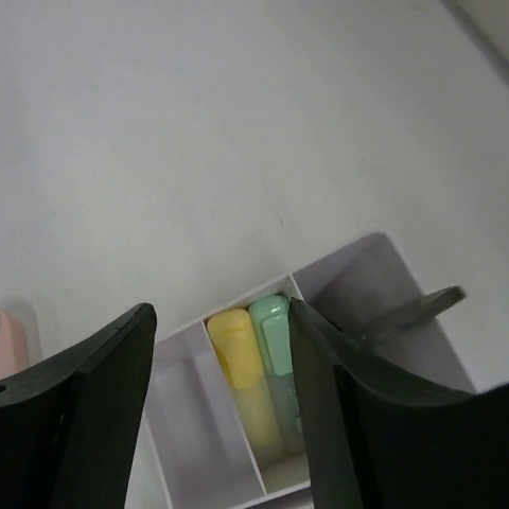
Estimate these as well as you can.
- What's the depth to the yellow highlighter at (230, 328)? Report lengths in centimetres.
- 21.8 centimetres
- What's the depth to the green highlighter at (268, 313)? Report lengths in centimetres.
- 22.4 centimetres
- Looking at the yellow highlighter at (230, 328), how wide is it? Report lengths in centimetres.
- 2.0 centimetres
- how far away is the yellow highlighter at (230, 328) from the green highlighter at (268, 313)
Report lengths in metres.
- 0.022 metres
